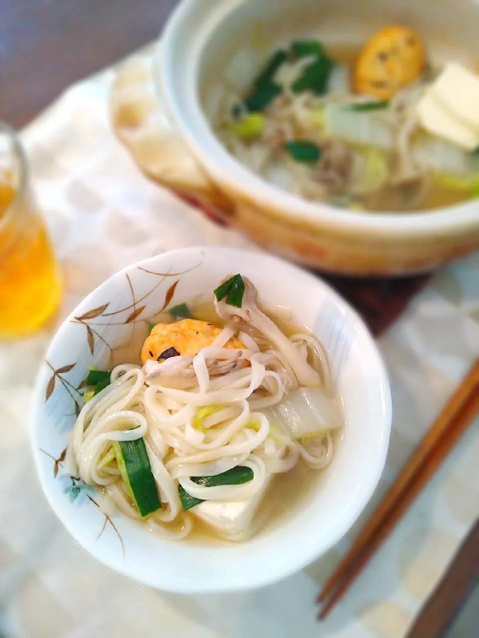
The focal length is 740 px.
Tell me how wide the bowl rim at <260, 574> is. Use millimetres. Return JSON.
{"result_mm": 156}
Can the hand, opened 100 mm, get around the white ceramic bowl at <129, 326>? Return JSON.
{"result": false}
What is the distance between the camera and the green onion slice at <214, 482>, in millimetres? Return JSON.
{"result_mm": 320}
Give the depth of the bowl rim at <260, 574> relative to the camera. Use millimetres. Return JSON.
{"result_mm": 318}
